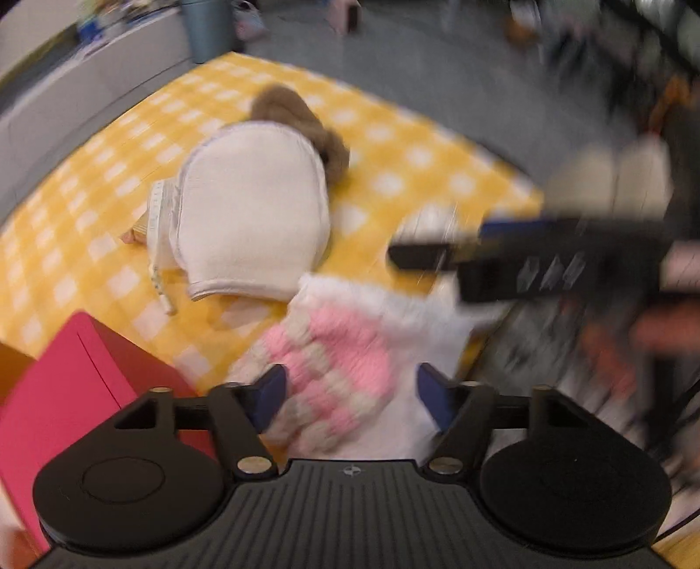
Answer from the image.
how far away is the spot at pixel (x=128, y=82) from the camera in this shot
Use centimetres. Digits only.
100.7
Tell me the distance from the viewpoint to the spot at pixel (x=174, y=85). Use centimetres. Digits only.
40.1
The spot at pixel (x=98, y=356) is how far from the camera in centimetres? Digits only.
11.3
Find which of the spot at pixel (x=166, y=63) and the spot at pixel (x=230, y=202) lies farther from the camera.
spot at pixel (x=166, y=63)
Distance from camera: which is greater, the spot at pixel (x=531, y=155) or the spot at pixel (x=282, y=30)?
spot at pixel (x=282, y=30)
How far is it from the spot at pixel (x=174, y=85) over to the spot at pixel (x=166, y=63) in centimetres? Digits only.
121.2
